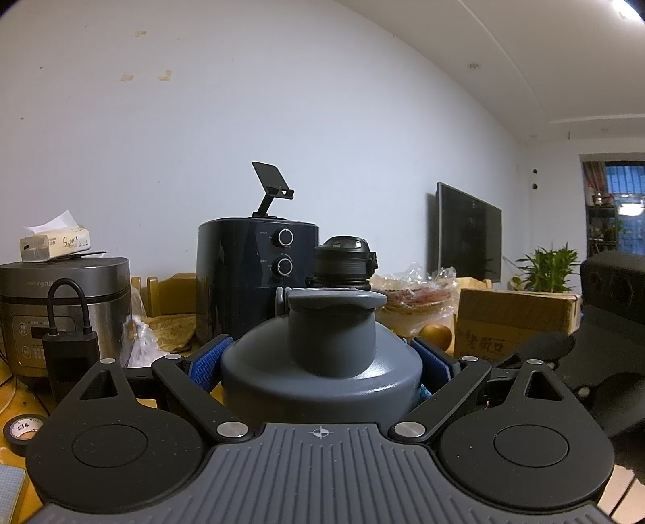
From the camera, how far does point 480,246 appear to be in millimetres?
1739

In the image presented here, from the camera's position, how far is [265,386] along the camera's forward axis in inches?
3.40

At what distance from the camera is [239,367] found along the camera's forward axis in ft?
0.312

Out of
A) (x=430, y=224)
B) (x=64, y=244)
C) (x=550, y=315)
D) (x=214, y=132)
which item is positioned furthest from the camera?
(x=430, y=224)

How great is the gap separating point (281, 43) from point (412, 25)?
2.965 feet

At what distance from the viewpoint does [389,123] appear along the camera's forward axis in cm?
135.5

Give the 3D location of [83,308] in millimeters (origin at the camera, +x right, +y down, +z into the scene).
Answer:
(-270, 42, 262)

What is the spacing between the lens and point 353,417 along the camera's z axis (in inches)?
3.32

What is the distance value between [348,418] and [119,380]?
0.073m

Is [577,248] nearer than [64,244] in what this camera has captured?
No

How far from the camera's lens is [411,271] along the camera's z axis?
0.863 m

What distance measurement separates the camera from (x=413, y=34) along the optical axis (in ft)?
4.387

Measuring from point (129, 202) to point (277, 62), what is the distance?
2.572 ft

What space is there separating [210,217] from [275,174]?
38.4 cm

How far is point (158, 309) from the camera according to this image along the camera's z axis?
0.769 meters

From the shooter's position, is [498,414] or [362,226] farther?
[362,226]

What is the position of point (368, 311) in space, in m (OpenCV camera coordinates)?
(0.015, 0.013, 0.094)

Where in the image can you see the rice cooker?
[60,306]
